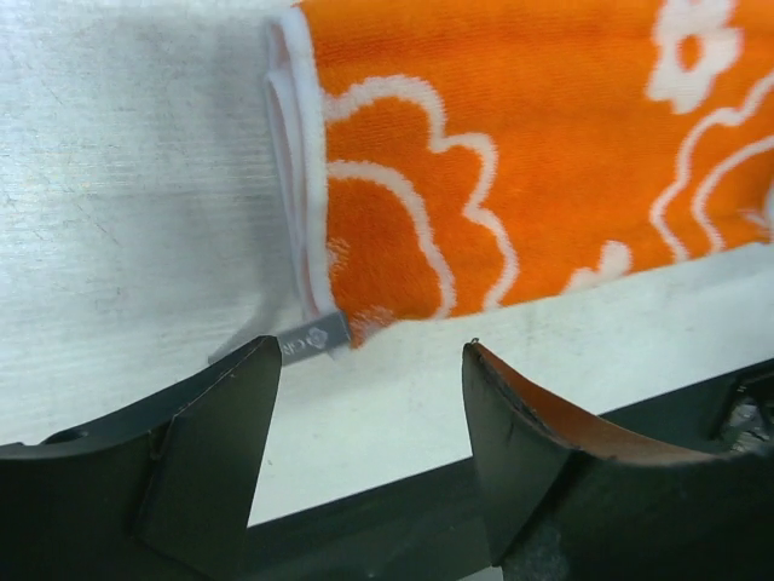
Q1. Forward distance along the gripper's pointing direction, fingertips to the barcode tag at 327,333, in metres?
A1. 0.015 m.

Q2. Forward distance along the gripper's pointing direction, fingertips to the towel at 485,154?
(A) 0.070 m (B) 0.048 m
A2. A

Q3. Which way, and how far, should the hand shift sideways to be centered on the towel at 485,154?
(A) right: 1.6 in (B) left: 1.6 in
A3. A

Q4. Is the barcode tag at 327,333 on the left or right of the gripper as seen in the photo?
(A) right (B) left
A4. B

